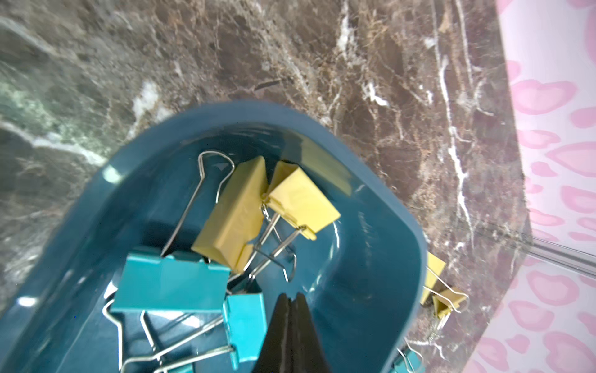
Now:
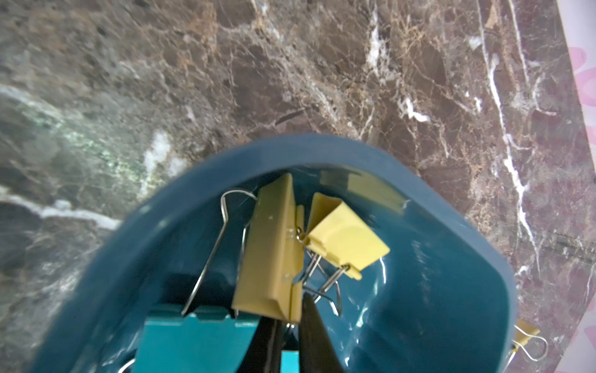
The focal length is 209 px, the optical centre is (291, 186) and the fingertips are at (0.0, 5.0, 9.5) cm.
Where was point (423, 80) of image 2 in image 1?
[384, 69]
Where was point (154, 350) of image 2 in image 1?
[135, 281]
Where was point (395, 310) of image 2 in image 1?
[344, 274]
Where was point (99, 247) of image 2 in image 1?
[87, 181]
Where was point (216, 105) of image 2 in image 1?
[202, 65]
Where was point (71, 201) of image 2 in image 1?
[62, 135]
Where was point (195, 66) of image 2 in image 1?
[184, 25]
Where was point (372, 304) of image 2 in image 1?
[326, 269]
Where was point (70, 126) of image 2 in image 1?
[65, 65]
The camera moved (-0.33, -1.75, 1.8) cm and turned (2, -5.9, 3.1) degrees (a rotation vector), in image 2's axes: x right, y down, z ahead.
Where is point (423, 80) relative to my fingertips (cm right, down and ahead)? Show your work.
In image 1: (384, 69)
Lens distortion: small
Corrected for the turn = (384, 69) rotated by (-2, 5.9, -3.1) degrees = (402, 67)
Parallax in x = 402 - 423 = -21 px
Pixels from centre = 402 - 291 = 111 px
Depth = (focal length * move right - pixels from centre * move ahead) / parallax = (209 * (-0.33) - 111 * 1.8) / (-21) = (-68.97 - 199.8) / (-21) = -268.77 / (-21) = 12.8 cm
Right of the camera ~ 8.1 cm
Down from the camera ~ -6.1 cm
Offset = (right, down, depth) - fingertips = (8.1, -6.1, 12.8) - (0.0, 5.0, 9.5) = (8.1, -11.1, 3.3) cm
Would closing now pinch that exact spot? no
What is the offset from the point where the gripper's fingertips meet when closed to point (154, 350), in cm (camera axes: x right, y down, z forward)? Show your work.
In image 1: (135, 281)
Lens distortion: small
Corrected for the turn = (135, 281) rotated by (-2, 5.9, -3.1) degrees = (169, 291)
Parallax in y = 291 - 350 = -59 px
Pixels from centre = 291 - 186 = 105 px
Depth = (focal length * move down - pixels from centre * move ahead) / parallax = (209 * (-1.75) - 105 * 1.8) / (-59) = (-365.75 - 189) / (-59) = -554.75 / (-59) = 9.4 cm
Right of the camera ~ -6.1 cm
Down from the camera ~ 6.9 cm
Offset = (right, down, depth) - fingertips = (-6.1, 6.9, 9.4) - (0.0, 5.0, 9.5) = (-6.1, 1.9, -0.1) cm
Would closing now pinch that exact spot? no
